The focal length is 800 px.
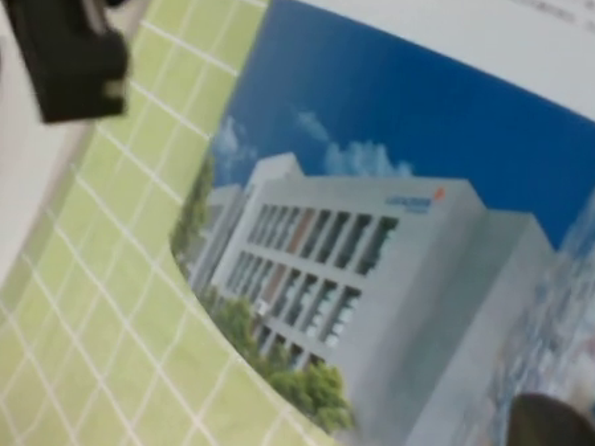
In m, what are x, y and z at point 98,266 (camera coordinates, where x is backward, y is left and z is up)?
(-0.506, 0.127, -0.028)

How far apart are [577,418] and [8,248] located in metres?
0.573

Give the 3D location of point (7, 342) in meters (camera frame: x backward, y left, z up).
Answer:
(-0.574, 0.211, -0.087)

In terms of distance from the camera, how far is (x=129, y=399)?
0.443 meters

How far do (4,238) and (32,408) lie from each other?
164 mm

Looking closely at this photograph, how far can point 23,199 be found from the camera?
621mm

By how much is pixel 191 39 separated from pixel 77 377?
21.9 centimetres

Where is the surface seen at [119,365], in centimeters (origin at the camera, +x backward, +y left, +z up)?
(-45.9, 10.3, -8.3)

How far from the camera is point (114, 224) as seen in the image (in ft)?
1.653

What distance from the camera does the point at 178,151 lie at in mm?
463

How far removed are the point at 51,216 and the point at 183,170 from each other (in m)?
0.169

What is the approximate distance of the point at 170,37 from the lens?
503 millimetres

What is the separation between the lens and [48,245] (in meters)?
0.567

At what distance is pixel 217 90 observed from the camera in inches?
17.49

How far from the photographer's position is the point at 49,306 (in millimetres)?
541

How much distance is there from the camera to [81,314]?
1.666ft
